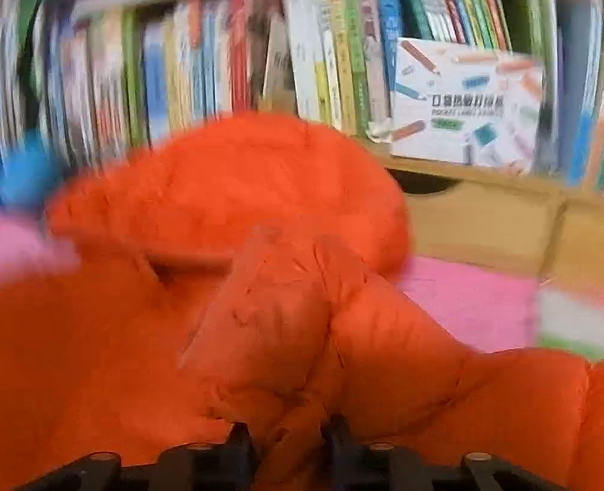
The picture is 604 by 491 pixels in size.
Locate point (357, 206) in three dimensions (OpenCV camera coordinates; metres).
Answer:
(0.036, -0.026, 0.294)

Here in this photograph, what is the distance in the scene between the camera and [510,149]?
1.057ft

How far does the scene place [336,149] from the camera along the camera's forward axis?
0.34 m

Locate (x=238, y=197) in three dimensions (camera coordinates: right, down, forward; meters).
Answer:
(-0.046, -0.036, 0.327)

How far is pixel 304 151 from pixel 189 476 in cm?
28.8

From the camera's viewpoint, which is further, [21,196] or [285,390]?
[21,196]

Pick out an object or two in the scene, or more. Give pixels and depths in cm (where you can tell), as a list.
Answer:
- jacket [272,340]
- box [466,106]: 32.0 cm

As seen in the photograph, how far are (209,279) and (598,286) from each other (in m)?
0.31

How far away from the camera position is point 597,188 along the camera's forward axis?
326 millimetres

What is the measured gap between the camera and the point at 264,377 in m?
0.14

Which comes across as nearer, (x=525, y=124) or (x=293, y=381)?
(x=293, y=381)

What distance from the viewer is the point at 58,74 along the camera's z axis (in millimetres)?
407

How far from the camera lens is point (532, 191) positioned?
325 millimetres

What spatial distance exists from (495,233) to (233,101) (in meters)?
0.26

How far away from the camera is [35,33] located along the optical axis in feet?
1.27

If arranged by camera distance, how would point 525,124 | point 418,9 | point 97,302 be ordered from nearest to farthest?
point 97,302 → point 525,124 → point 418,9

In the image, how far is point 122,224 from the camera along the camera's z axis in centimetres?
29.7

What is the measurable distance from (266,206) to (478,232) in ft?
0.56
